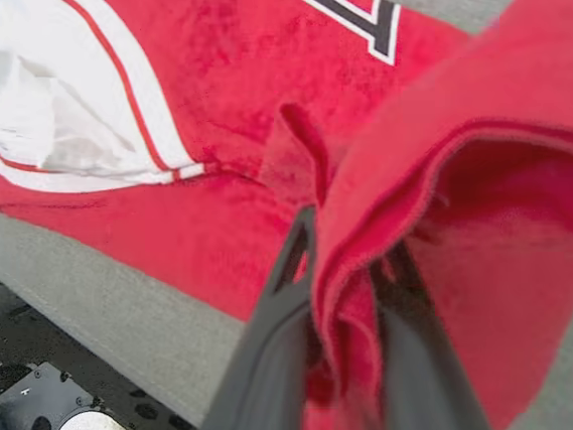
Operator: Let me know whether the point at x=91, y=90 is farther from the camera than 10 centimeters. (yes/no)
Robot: Yes
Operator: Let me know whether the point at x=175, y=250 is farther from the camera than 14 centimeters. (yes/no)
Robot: Yes
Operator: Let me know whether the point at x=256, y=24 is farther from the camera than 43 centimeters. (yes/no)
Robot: No
